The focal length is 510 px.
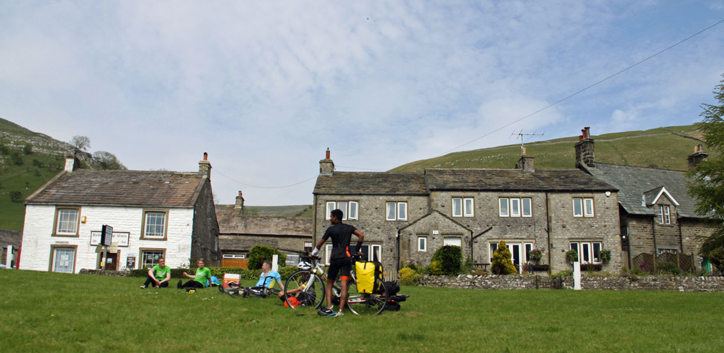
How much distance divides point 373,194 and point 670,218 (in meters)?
21.4

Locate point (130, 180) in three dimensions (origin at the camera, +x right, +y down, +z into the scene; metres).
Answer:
(-17.57, 0.27, 38.81)

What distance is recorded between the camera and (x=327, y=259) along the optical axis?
117 ft

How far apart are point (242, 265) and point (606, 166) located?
31.2m

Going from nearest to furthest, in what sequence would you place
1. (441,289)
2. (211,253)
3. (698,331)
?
(698,331)
(441,289)
(211,253)

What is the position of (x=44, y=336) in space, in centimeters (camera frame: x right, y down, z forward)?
(-481, 243, 776)

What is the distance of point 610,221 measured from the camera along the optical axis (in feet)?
116

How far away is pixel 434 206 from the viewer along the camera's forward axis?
36094 mm

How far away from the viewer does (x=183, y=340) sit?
808 centimetres

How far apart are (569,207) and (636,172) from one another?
9.36 meters

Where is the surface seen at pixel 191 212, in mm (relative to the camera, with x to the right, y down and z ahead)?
(-11912, 2530, 35719)

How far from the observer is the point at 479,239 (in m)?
35.2

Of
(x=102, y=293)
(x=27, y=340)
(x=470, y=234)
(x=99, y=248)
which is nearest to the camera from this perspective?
(x=27, y=340)

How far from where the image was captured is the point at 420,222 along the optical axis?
112 ft

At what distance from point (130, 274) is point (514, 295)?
18322 mm

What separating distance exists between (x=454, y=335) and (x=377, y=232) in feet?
89.8

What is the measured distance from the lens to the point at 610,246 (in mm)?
34938

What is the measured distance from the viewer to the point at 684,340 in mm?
8867

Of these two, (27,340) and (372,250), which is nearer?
(27,340)

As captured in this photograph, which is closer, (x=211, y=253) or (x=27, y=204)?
(x=27, y=204)

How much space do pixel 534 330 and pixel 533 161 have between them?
3167cm

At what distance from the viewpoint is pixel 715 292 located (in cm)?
2214

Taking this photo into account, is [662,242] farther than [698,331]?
Yes
